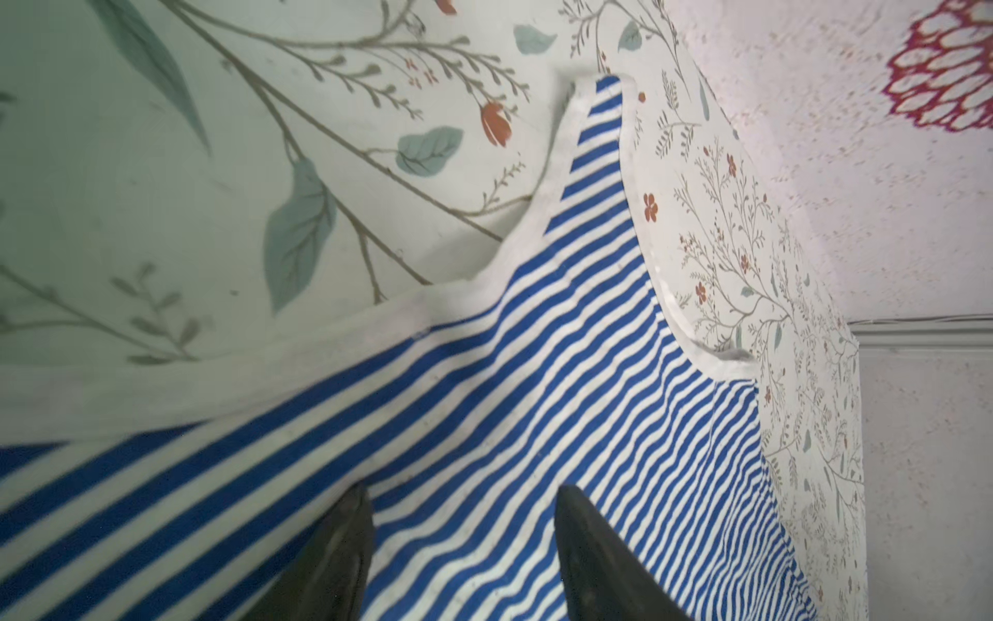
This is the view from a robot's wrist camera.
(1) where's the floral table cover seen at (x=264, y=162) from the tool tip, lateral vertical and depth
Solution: left by 51 millimeters / up by 79 millimeters / forward by 34 millimeters
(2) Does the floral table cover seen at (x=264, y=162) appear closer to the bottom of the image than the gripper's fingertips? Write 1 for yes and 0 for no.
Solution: 0
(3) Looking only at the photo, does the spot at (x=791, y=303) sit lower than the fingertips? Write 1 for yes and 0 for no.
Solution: 0
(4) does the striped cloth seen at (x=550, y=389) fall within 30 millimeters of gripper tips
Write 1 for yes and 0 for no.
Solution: 0
